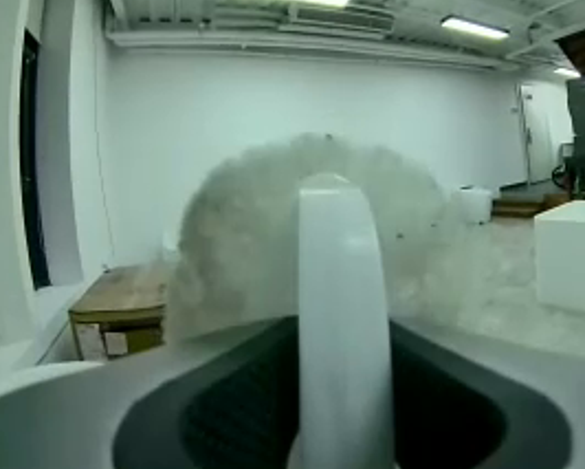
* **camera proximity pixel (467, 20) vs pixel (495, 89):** Pixel (467, 20)
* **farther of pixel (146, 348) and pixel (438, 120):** Pixel (438, 120)
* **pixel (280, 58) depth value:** 3.38 metres
